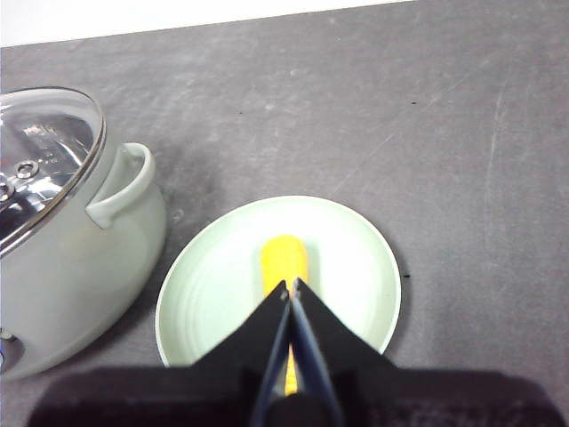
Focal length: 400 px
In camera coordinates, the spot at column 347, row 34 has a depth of 64.0 centimeters.
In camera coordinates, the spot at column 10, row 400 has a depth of 33.6 centimeters.
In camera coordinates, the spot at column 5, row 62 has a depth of 86.5 centimeters.
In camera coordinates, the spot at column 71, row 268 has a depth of 28.9 centimeters.
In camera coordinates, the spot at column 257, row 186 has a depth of 45.1 centimeters.
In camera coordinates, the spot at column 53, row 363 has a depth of 32.0 centimeters.
